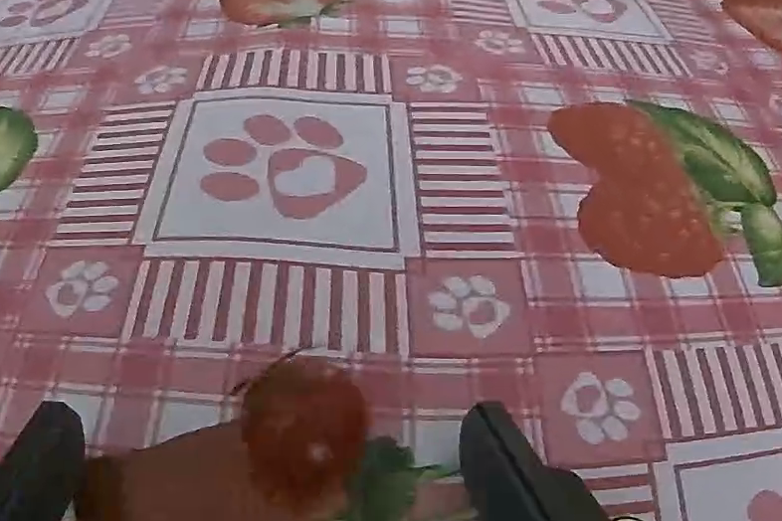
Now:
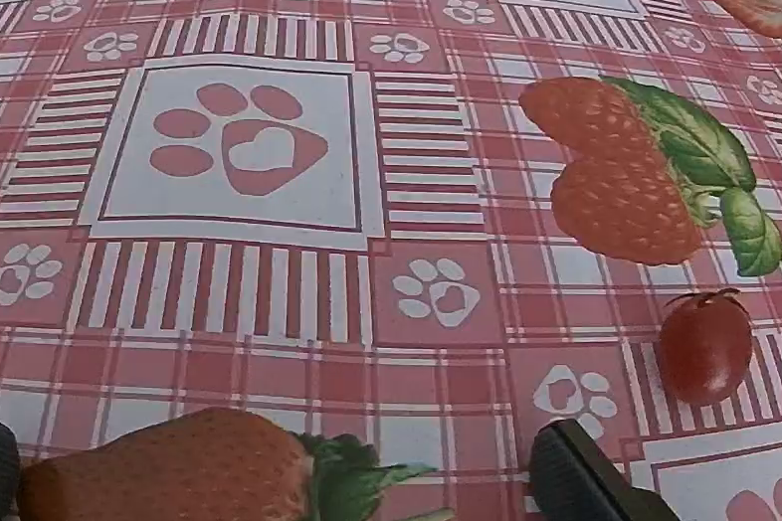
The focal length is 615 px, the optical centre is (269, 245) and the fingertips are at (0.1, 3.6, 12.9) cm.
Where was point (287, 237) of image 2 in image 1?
[329, 257]
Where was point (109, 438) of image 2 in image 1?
[162, 439]
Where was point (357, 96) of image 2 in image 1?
[394, 126]
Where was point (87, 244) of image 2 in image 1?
[141, 261]
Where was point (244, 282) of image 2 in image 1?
[289, 298]
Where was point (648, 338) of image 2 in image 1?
[670, 346]
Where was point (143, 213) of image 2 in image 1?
[195, 234]
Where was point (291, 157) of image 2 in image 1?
[332, 183]
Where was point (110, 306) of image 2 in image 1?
[164, 319]
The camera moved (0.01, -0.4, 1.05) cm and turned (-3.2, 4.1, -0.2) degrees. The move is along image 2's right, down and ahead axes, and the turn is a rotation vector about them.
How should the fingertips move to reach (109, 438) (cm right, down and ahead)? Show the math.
Same point in image 1: (162, 439)
Lens distortion: too large to triangulate
Estimated depth ≈ 11.5 cm
Right of the camera ≈ -3.2 cm
Down from the camera ≈ 3.8 cm
Offset = (right, down, depth) - fingertips = (-3.2, 3.8, 11.5) - (0.1, 3.6, 12.9) = (-3.3, 0.2, -1.4) cm
Between the fingers? maybe
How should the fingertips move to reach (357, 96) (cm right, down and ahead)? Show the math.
Same point in image 1: (394, 126)
Lens distortion: small
Without the rotation = (394, 126) rotated by (3.2, -4.1, 0.2) degrees = (350, 92)
Parallax in x = 350 - 357 = -7 px, too small to triangulate
Estimated depth ≈ 17.7 cm
Right of the camera = (x - centre x) * depth / focal length = (357 - 269) * 17.7 / 615 = 2.5 cm
Down from the camera = (y - centre y) * depth / focal length = (96 - 245) * 17.7 / 615 = -4.3 cm
Offset = (right, down, depth) - fingertips = (2.5, -4.3, 17.7) - (0.1, 3.6, 12.9) = (2.4, -7.9, 4.8) cm
Between the fingers? no
